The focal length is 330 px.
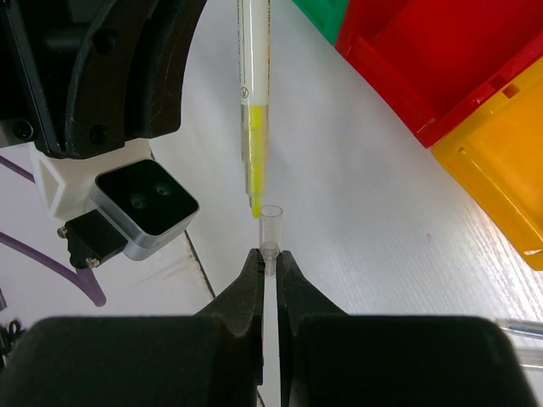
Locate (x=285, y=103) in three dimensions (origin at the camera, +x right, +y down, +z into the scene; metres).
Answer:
(0.010, -0.107, 0.348)

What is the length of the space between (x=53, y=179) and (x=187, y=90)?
0.295 meters

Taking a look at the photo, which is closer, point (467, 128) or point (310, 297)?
point (310, 297)

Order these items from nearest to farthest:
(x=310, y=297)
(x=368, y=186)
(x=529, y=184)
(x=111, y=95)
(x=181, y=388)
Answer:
(x=181, y=388) < (x=310, y=297) < (x=111, y=95) < (x=529, y=184) < (x=368, y=186)

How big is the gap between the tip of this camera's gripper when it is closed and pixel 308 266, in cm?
21.8

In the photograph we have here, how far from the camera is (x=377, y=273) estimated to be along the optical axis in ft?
1.068

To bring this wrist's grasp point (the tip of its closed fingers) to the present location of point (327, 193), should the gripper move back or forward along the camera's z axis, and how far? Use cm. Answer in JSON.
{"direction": "forward", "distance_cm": 19.1}

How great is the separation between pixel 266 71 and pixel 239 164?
281 mm

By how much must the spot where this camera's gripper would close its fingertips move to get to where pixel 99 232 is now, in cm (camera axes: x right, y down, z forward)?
(-7.7, -1.1, 0.0)

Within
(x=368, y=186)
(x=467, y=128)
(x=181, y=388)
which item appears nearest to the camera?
(x=181, y=388)

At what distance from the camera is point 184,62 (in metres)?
0.140

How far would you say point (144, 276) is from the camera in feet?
1.541

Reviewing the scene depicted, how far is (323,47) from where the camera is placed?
1.060 feet

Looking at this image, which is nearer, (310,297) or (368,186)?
(310,297)

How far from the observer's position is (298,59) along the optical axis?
1.103 ft

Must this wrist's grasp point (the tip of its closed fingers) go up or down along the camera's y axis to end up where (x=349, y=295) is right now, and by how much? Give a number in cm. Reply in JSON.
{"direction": "down", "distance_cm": 6.9}

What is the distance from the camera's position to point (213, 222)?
0.409 metres

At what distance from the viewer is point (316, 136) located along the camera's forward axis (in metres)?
0.337

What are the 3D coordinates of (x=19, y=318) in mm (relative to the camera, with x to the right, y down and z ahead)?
(-503, 221, 647)

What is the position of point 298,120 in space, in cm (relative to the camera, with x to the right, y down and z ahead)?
(2.3, -8.8, 34.4)

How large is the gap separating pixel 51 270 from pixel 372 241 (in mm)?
553

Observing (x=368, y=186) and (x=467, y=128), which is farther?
(x=368, y=186)

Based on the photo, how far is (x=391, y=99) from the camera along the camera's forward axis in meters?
0.267

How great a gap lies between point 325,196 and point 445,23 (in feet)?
0.591

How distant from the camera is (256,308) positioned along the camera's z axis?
0.275 ft

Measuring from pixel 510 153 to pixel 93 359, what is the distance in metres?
0.311

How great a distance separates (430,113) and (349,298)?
0.194 m
